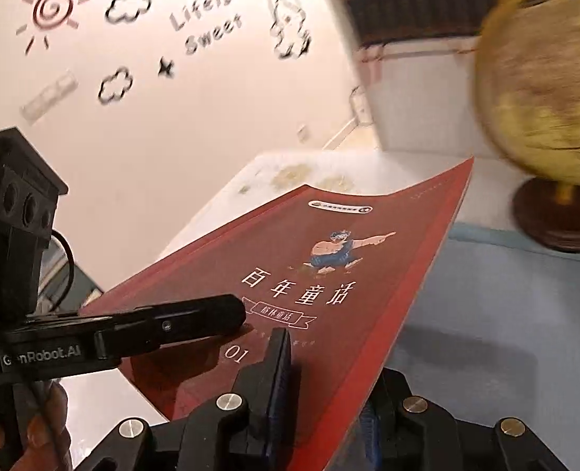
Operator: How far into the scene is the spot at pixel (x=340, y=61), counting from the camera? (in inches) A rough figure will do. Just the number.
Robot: 87
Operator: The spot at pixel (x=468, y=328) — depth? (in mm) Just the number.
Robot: 249
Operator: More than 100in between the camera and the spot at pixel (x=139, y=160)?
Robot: No
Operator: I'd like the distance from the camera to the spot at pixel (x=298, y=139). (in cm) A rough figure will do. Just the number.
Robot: 203
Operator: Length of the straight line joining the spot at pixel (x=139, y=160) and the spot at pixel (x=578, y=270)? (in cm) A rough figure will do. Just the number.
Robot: 149
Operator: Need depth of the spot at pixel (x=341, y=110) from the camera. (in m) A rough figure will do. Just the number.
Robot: 2.31
